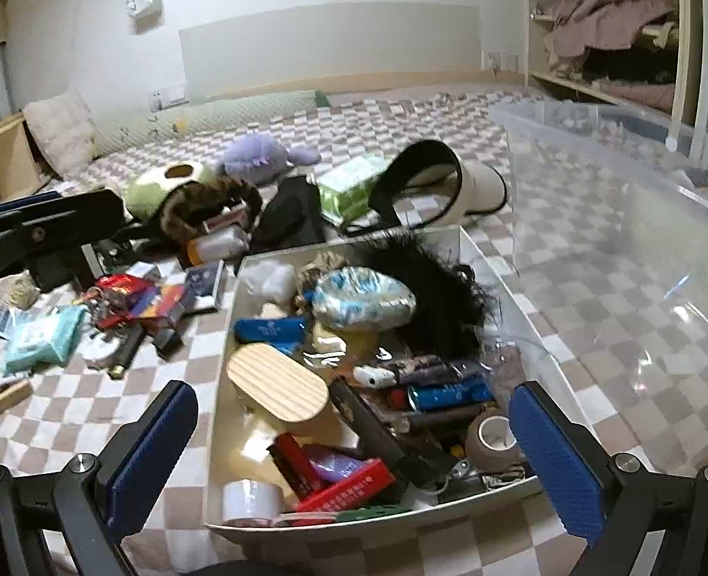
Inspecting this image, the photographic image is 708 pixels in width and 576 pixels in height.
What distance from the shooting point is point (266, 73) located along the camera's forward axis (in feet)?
3.813

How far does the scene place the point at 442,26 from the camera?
1122 mm

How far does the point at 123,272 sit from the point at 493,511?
1.921 ft

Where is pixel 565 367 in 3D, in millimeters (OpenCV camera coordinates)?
(201, 76, 304)

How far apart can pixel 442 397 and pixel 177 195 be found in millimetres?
418

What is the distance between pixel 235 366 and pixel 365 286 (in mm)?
147

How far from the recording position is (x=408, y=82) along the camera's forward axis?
125.7 centimetres

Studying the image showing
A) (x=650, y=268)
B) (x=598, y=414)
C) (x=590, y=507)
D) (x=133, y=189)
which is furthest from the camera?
(x=133, y=189)

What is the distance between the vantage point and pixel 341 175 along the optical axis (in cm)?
59.0

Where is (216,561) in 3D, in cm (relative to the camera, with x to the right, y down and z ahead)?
(-10.1, 20.3, 20.4)

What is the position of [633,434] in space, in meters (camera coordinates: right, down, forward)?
(0.233, 0.124, 0.226)

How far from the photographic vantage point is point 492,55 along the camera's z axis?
120.7 centimetres

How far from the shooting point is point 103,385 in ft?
1.109

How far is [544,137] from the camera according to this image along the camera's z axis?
24.3cm

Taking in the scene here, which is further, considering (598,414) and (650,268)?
(598,414)

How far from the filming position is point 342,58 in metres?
1.169

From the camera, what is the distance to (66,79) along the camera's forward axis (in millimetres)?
968

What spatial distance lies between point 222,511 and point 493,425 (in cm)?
19.8

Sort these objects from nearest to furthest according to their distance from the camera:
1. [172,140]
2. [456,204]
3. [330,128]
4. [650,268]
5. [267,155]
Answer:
[650,268] < [456,204] < [267,155] < [330,128] < [172,140]

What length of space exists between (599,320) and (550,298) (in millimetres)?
77

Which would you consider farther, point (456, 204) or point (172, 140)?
point (172, 140)

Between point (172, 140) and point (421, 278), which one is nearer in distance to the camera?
point (421, 278)

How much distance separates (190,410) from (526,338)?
0.282 m
